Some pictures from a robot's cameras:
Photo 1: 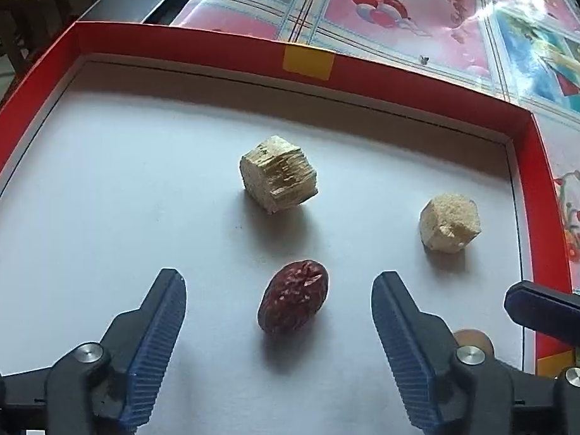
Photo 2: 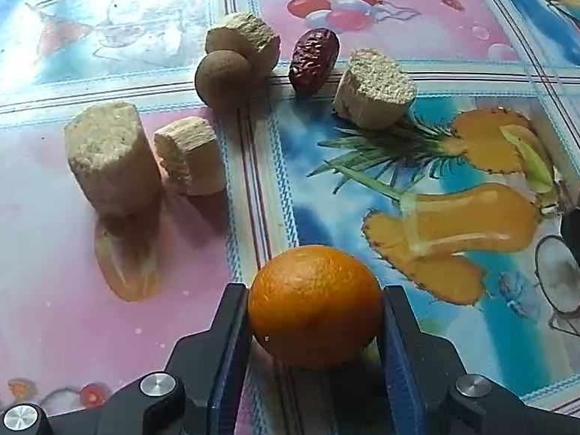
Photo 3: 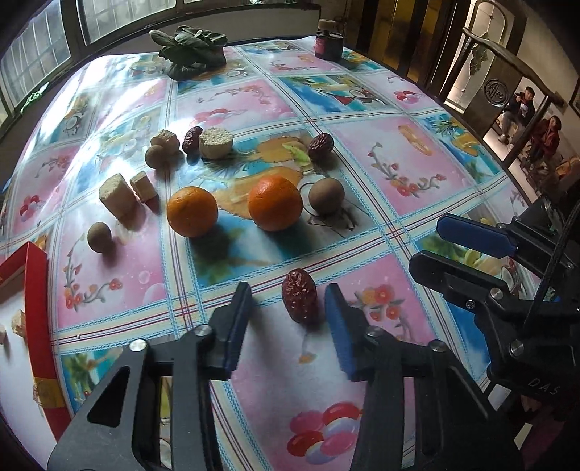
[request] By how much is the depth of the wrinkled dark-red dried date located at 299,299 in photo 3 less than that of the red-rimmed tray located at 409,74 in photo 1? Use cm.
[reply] 6.6
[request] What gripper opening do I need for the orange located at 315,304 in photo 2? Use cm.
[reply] 3.2
